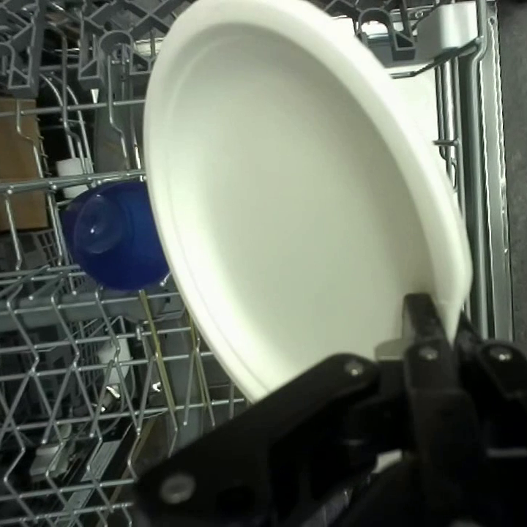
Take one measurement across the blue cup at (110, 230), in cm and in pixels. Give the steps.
Actual size ≈ 7.4 cm
Edge pixels: (98, 186), (127, 291)
Size in the image = sqrt((127 - 98)^2 + (291 - 186)^2) = 109 px
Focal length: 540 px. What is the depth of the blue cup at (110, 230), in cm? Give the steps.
Distance from the camera = focal length * actual size / size in the image = 540 * 7.4 / 109 = 36.7 cm
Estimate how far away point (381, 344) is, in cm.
18.7
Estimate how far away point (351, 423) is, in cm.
12.0
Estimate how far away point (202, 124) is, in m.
0.215
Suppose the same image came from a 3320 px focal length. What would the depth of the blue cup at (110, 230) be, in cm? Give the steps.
Distance from the camera = focal length * actual size / size in the image = 3320 * 7.4 / 109 = 225.4 cm
